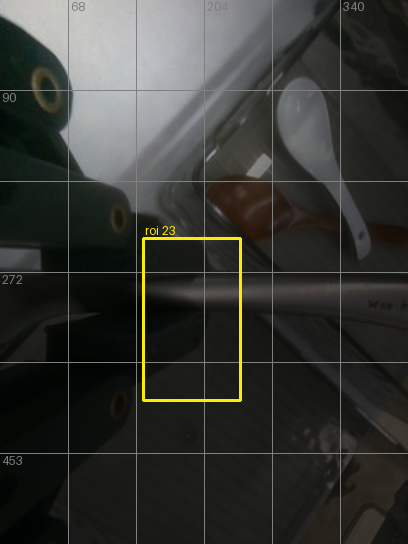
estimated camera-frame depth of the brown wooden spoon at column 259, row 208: 0.227 m
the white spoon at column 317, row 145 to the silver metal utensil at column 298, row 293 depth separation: 0.156 m
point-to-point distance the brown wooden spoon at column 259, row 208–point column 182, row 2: 0.138 m
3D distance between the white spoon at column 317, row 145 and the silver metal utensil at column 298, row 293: 0.188 m
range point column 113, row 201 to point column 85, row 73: 0.182 m
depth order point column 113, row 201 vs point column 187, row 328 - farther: point column 187, row 328
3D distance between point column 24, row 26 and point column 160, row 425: 0.248 m
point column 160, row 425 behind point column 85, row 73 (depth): 0.033 m
